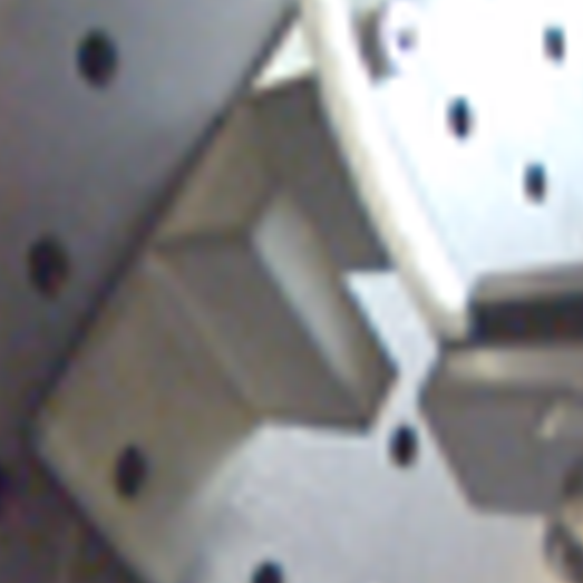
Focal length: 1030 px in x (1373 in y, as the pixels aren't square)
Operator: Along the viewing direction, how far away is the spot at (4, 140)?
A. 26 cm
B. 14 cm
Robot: B.
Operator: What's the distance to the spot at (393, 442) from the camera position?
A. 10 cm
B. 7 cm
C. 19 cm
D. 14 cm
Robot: C.
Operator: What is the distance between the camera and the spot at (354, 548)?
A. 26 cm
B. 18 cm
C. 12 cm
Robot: B.
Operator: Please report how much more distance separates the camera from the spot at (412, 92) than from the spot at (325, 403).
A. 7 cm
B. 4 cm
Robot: B.
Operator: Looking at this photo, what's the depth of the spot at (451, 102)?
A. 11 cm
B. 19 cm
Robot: B.
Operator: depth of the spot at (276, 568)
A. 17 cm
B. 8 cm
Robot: A.
